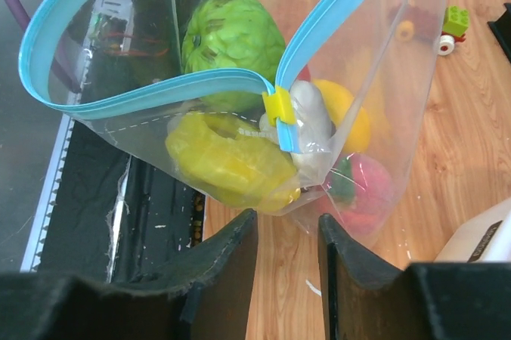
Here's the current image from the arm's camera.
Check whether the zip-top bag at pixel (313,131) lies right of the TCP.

Yes

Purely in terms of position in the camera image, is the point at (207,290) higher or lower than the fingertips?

Lower

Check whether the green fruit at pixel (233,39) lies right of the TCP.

No

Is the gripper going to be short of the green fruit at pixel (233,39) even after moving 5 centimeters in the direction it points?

Yes

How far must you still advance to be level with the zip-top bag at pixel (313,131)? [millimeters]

About 27 millimeters

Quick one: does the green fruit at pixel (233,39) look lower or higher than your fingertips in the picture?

Higher

